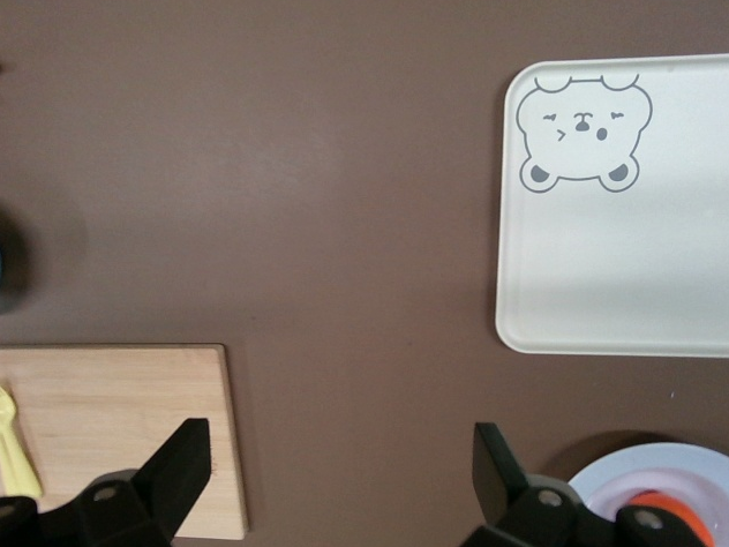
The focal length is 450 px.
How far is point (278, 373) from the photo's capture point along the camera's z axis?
486 millimetres

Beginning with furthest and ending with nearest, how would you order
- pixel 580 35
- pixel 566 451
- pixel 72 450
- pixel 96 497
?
1. pixel 72 450
2. pixel 566 451
3. pixel 580 35
4. pixel 96 497

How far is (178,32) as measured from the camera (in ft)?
1.405

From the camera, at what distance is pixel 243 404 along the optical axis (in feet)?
1.636

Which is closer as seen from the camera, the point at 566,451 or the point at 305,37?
the point at 305,37

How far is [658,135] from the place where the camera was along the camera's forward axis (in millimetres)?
392

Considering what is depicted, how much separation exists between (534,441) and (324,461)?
23.0 centimetres

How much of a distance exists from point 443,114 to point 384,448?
351 mm

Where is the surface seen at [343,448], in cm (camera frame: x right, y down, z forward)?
(-2.4, 19.4, 49.4)

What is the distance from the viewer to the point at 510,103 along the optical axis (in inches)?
15.82

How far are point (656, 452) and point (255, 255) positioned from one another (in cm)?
44.4

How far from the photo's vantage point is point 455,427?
18.62 inches

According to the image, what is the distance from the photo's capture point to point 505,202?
419 mm

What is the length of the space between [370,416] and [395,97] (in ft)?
1.067

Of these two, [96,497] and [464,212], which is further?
[464,212]

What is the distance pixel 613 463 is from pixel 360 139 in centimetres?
40.5

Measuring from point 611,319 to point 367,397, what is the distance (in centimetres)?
25.8

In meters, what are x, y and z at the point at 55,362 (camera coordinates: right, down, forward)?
(-0.349, 0.101, 0.505)

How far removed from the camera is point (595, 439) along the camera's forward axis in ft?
1.498

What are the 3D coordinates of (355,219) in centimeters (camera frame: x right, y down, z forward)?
(-0.8, -5.3, 44.3)

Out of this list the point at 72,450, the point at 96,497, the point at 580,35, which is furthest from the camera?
the point at 72,450

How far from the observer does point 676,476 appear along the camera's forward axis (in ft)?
1.453

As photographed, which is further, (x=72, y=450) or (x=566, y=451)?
(x=72, y=450)
